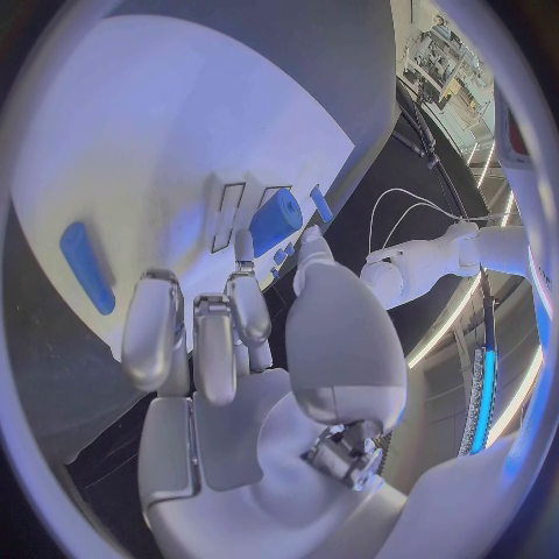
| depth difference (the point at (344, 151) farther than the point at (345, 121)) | 6.5 centimeters. |
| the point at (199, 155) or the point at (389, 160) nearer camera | The point at (199, 155). |
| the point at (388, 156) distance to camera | 47.4 centimeters. |
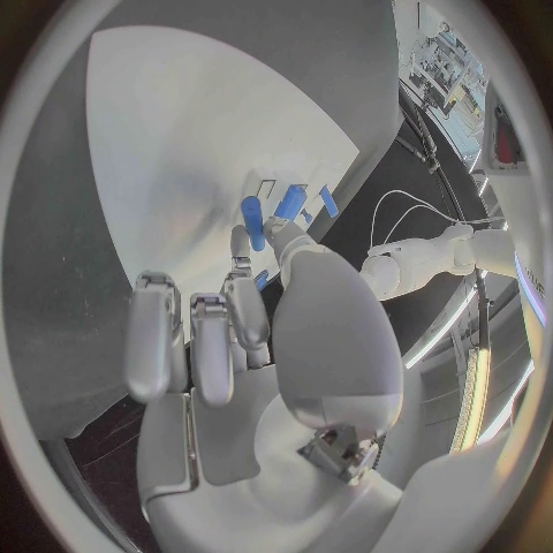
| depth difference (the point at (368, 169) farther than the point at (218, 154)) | 34.8 centimeters. |
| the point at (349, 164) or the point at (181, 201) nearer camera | The point at (181, 201). |
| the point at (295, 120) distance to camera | 10.7 centimeters. |
